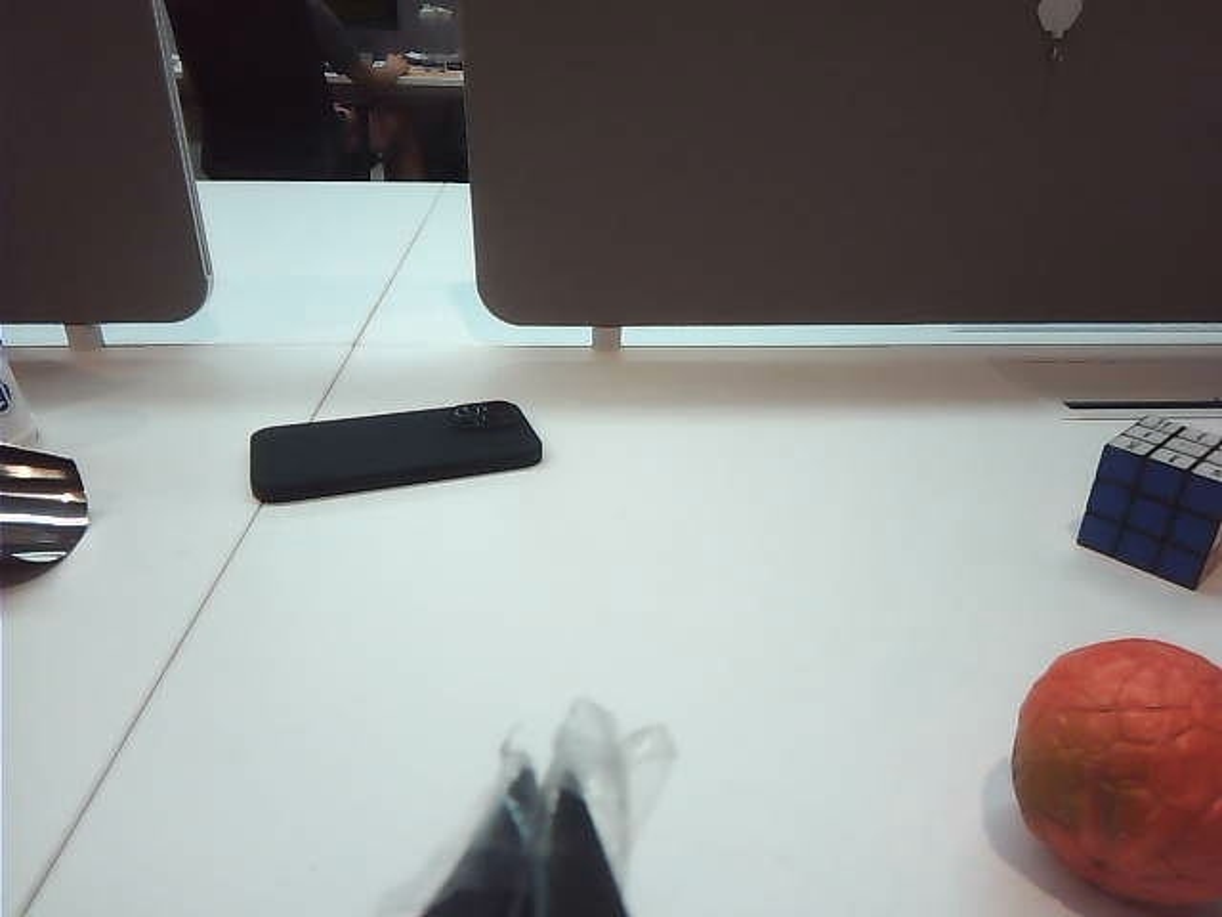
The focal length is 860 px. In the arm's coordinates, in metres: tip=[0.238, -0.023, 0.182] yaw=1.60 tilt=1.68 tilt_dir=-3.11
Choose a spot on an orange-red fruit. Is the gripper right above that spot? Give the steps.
Orange-red fruit: at (1125, 770)
Going straight down, the gripper lands: below the picture
Error right in the picture ≈ 0.144 m
Error up in the picture ≈ 0.116 m
Picture right, in the arm's axes = (cos(yaw), sin(yaw)) = (cos(1.60), sin(1.60)) = (-0.029, 1.000)
Picture up, in the arm's axes = (-sin(yaw), cos(yaw)) = (-1.000, -0.029)
Move = error right × picture right + error up × picture up = 0.144 × (-0.029, 1.000) + 0.116 × (-1.000, -0.029) = (-0.120, 0.141) m
Goal = tip + move = (0.238, -0.023) + (-0.120, 0.141) = (0.118, 0.118) m
Length of the move = √((-0.120)² + 0.141²) = 0.185 m
Lined up (within 0.02 m)? 0.185 ≥ 0.02, so no
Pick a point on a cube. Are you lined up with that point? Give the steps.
Cube: at (1156, 497)
Going straight down, the gripper lands: below the picture
Error right in the picture ≈ 0.260 m
Error up in the picture ≈ 0.308 m
Picture right, in the arm's axes = (cos(yaw), sin(yaw)) = (cos(1.60), sin(1.60)) = (-0.029, 1.000)
Picture up, in the arm's axes = (-sin(yaw), cos(yaw)) = (-1.000, -0.029)
Move = error right × picture right + error up × picture up = 0.260 × (-0.029, 1.000) + 0.308 × (-1.000, -0.029) = (-0.316, 0.251) m
Goal = tip + move = (0.238, -0.023) + (-0.316, 0.251) = (-0.078, 0.228) m
Length of the move = √((-0.316)² + 0.251²) = 0.404 m
Lined up (within 0.02 m)? 0.404 ≥ 0.02, so no
